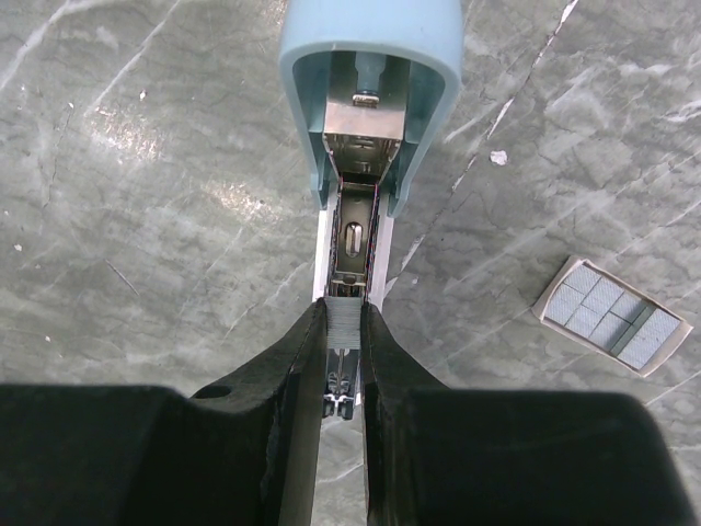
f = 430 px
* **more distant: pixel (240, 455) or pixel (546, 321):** Pixel (546, 321)
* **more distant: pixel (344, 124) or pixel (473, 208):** Pixel (473, 208)
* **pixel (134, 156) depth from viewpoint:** 6.9 inches
